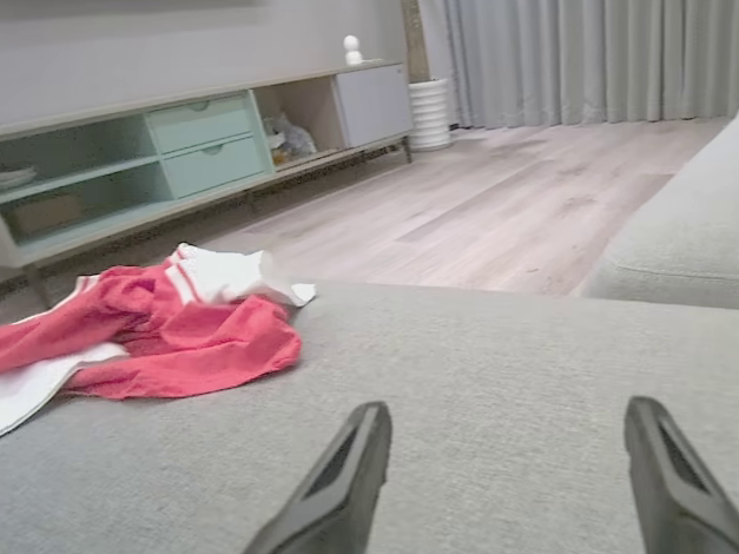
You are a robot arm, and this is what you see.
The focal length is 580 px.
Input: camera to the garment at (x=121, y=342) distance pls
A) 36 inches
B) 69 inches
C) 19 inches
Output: C)
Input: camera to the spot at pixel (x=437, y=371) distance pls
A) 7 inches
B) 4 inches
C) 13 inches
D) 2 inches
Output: C)
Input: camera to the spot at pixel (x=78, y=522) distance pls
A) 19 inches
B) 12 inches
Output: B)
